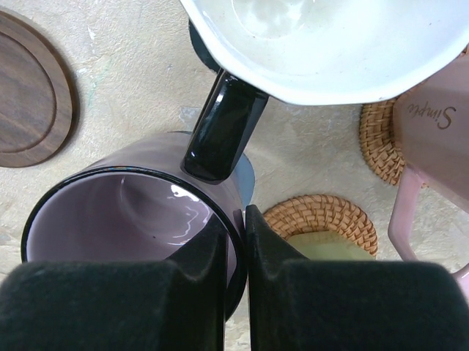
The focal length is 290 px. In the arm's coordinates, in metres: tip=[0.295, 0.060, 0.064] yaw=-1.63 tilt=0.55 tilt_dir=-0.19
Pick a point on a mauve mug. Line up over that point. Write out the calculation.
Mauve mug: at (130, 208)
Going straight down, the gripper lands at: (237, 209)
Offset right in the picture ~ -0.062 m
Offset up in the picture ~ -0.009 m
Picture right, in the arm's axes = (cos(yaw), sin(yaw)) = (cos(-1.63), sin(-1.63)) = (-0.059, -0.998)
Picture up, in the arm's axes = (-sin(yaw), cos(yaw)) = (0.998, -0.059)
Move = offset right * picture right + offset up * picture up = -0.062 * (-0.059, -0.998) + (-0.009) * (0.998, -0.059) = (-0.005, 0.062) m
Target = tip + move = (0.295, 0.060) + (-0.005, 0.062) = (0.290, 0.122) m
Distance to move = sqrt((-0.005)**2 + 0.062**2) = 0.062 m
Lined up to begin with (within 0.02 m)? 0.062 >= 0.02, so no
